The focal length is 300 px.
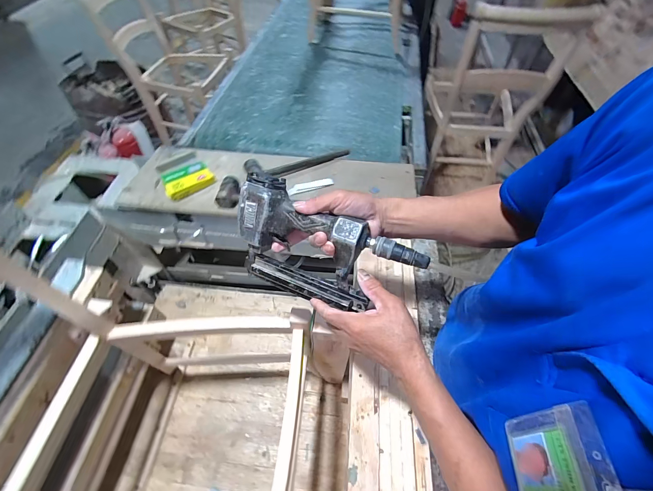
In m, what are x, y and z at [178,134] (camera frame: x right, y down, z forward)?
(-1.019, -0.766, 2.076)

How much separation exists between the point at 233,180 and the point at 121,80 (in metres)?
2.105

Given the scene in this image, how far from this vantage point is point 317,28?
179.5 centimetres

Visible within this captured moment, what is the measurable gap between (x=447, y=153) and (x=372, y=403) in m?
1.934

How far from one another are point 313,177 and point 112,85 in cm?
218.2

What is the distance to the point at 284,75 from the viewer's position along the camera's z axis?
1461 mm

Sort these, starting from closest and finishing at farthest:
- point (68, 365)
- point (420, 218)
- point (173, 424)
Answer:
point (420, 218)
point (68, 365)
point (173, 424)

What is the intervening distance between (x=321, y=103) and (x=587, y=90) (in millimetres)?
1244

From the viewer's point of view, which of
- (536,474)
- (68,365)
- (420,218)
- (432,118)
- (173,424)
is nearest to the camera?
(536,474)

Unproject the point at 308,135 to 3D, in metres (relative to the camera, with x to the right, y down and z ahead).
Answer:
(-0.069, -0.435, 1.190)

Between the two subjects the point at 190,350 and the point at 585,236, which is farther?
the point at 190,350

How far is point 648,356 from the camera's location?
166 millimetres

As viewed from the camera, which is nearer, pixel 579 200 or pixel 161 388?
pixel 579 200

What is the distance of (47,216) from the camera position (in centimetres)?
90.6

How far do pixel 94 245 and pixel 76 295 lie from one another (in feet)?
1.073

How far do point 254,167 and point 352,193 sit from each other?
527mm

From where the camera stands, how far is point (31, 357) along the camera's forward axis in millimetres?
562

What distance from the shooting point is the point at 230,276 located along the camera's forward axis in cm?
115.0

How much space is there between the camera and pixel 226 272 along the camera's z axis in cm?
112.2

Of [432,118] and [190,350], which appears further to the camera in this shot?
[432,118]

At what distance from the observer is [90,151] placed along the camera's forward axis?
1297mm

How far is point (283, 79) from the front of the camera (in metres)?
1.441

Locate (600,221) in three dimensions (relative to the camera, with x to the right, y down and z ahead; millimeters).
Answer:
(189, -17, 208)
